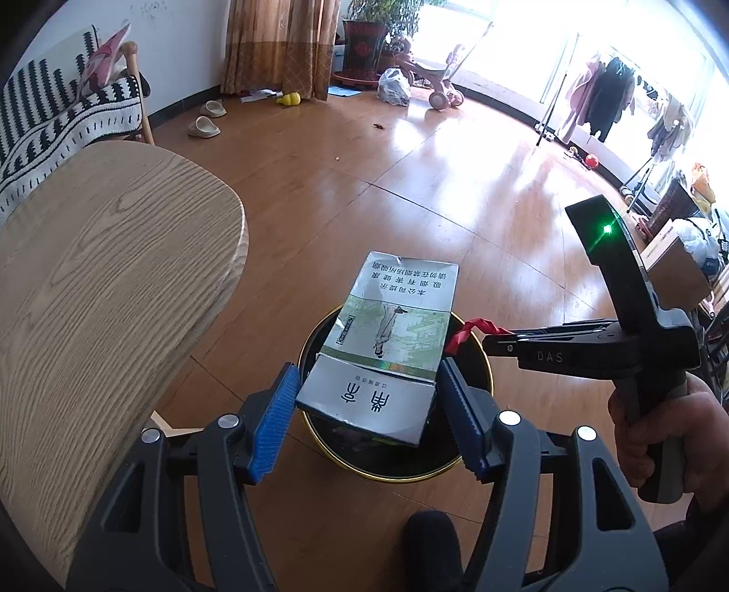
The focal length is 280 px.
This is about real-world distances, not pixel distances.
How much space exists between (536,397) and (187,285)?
29.58 inches

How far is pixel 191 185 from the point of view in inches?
7.19

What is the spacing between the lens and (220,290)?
0.457ft

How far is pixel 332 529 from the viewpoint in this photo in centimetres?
38.4

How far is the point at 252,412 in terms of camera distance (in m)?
0.081

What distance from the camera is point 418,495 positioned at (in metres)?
0.440

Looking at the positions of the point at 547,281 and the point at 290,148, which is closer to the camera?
the point at 547,281

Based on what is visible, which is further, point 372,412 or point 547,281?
point 547,281

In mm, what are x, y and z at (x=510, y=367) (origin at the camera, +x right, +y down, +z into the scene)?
(371, 184, 628)

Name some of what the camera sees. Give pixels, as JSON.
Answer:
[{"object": "light wooden table", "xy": [100, 283]}, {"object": "red wrapper", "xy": [480, 325]}]

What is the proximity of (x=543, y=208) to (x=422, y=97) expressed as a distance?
1.488 meters

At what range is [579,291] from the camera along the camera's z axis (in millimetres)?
839

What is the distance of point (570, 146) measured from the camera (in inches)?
76.88

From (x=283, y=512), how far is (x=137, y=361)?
1.540ft

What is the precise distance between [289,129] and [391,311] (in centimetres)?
138.6

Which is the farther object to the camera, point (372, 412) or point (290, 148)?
point (290, 148)

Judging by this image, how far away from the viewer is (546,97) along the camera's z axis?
1820 millimetres

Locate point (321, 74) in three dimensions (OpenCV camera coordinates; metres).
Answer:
(-0.266, -1.359, 1.311)
